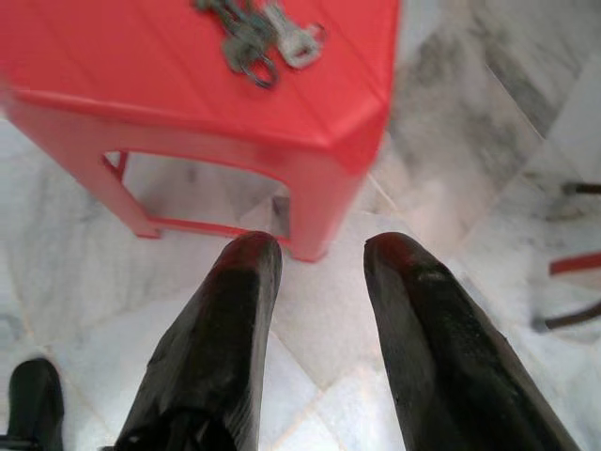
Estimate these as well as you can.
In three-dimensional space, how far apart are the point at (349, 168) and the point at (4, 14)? about 9.4 in
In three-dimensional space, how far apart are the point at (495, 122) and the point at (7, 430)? about 39.7 in
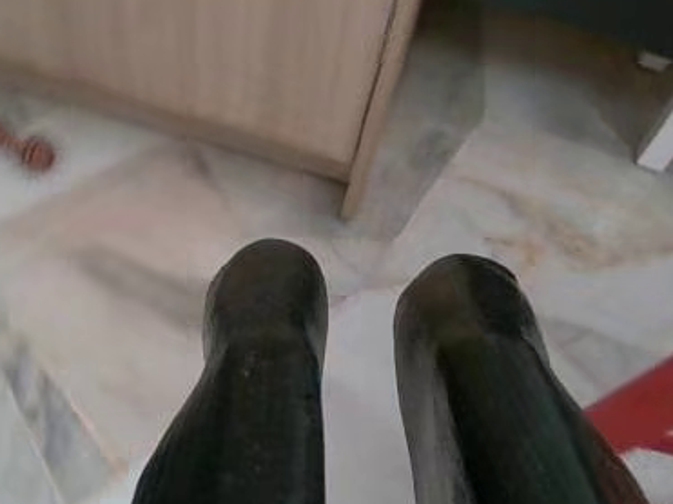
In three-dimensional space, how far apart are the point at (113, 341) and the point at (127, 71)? about 11.4 in
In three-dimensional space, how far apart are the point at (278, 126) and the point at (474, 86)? about 15.6 in
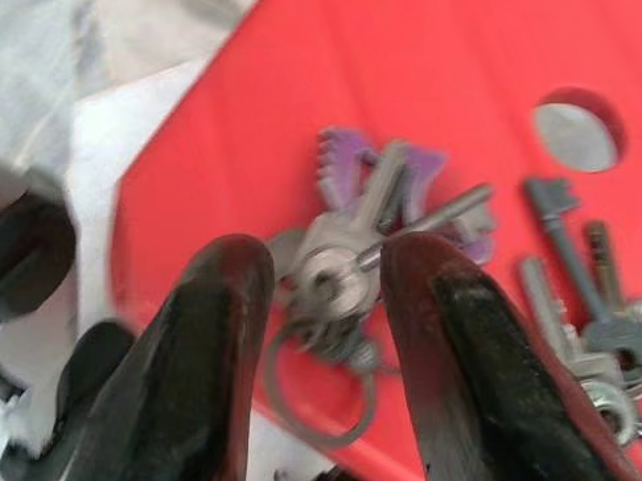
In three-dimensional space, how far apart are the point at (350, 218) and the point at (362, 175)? about 1.0 in
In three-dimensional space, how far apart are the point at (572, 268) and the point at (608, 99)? about 2.8 in
